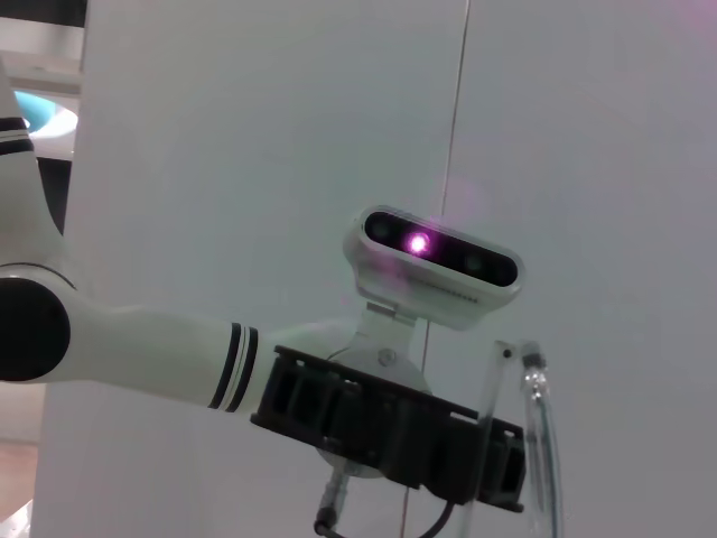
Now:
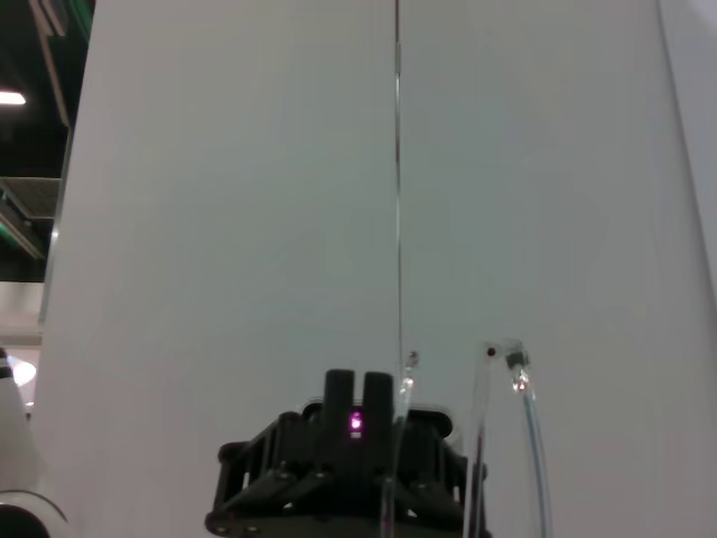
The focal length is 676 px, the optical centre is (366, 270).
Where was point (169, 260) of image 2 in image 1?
[212, 24]
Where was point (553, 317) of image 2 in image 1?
[620, 131]
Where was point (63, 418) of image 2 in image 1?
[106, 181]
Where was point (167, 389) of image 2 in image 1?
[208, 164]
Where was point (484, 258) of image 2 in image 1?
[557, 56]
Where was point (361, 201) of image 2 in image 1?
out of view
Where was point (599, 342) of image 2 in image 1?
[664, 162]
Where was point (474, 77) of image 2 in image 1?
out of view
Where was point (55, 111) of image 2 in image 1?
out of view
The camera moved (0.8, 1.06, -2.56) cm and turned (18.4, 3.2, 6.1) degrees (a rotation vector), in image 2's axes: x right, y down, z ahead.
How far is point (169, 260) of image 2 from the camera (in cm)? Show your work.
Match in image 1: (212, 24)
Lens distortion: small
Corrected for the turn = (212, 24) rotated by (-18.4, -3.2, -6.1) degrees = (168, 268)
Shift in y = 268 - 260 = 8 px, too small to triangulate
Depth by eye: about 75.5 cm
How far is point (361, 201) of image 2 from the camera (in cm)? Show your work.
Match in image 1: out of view, so can't triangulate
Depth by eye: about 77.2 cm
